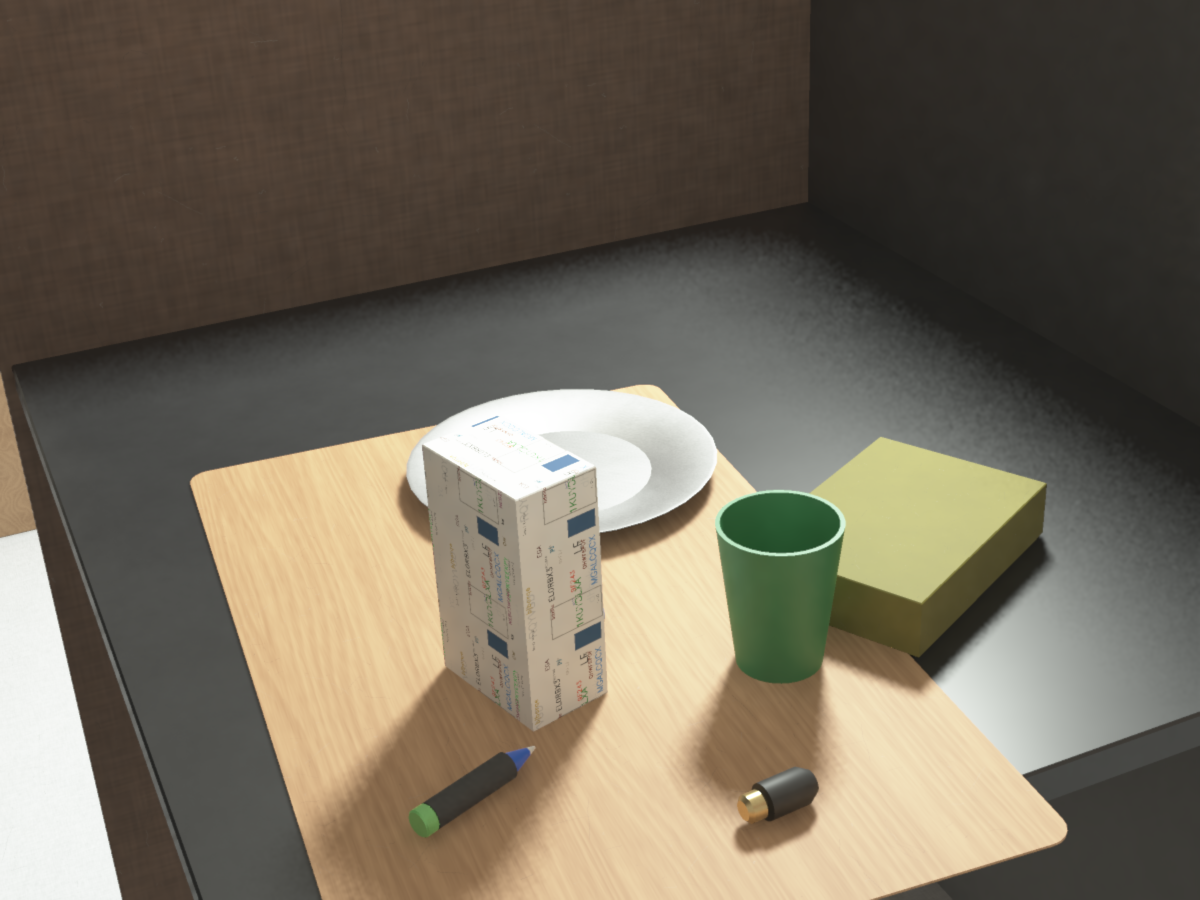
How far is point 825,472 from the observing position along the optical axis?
1368 millimetres

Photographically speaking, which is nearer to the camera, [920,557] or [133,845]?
[920,557]

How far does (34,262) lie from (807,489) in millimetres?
762

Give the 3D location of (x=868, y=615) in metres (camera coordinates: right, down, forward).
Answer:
(0.180, 0.111, 1.146)

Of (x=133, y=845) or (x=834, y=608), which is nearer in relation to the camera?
(x=834, y=608)

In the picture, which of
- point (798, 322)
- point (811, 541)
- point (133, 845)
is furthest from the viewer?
point (133, 845)

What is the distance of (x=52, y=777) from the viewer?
2266 mm

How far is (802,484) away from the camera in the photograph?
4.438ft

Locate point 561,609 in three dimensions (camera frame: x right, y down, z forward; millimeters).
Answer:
(-24, 99, 1060)

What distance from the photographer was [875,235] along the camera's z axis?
5.931ft

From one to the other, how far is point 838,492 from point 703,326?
0.419m

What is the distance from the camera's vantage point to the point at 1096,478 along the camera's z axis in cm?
134.0

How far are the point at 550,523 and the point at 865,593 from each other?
9.48 inches

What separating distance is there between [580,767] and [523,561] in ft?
0.442

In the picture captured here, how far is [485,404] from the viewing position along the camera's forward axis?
1461mm

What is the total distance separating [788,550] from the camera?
1.140 meters

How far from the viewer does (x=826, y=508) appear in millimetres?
1111
